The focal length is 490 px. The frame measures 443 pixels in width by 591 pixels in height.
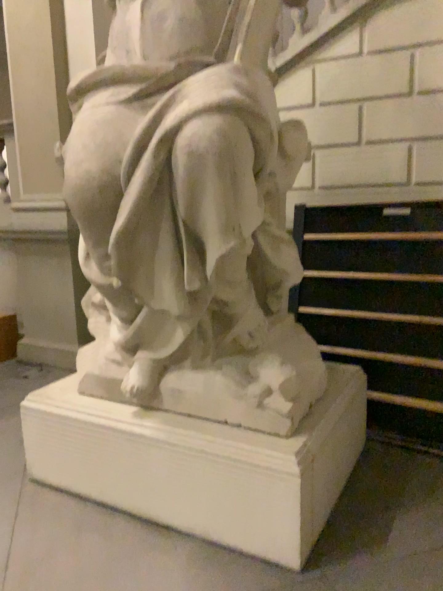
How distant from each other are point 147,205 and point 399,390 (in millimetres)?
2145

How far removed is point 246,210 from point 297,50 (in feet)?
7.52

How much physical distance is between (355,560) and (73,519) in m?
1.31

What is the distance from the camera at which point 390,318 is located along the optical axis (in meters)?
3.10

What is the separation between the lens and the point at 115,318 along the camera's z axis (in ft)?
7.70

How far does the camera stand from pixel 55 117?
14.1 feet

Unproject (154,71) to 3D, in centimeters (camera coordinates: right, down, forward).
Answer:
(-29, -96, 217)

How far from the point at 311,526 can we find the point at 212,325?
3.24ft

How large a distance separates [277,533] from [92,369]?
1.23 m

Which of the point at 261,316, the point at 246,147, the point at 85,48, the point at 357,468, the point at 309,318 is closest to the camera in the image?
the point at 246,147

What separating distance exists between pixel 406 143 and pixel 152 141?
7.40 ft

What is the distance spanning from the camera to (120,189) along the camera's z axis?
1925mm

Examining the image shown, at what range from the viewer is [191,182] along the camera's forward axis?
1734 mm

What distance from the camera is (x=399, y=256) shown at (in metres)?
3.10

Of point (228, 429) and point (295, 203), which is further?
point (295, 203)

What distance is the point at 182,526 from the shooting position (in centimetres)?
224

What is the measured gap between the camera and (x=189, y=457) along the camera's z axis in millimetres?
2170

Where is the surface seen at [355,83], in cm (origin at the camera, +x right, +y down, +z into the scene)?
(96, -146, 348)

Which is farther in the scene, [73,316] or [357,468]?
[73,316]

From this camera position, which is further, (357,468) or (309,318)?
(309,318)

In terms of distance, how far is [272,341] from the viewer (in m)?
2.28

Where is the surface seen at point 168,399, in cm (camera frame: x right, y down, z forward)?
(-25, 53, 237)

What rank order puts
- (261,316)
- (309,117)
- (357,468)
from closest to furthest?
(261,316)
(357,468)
(309,117)
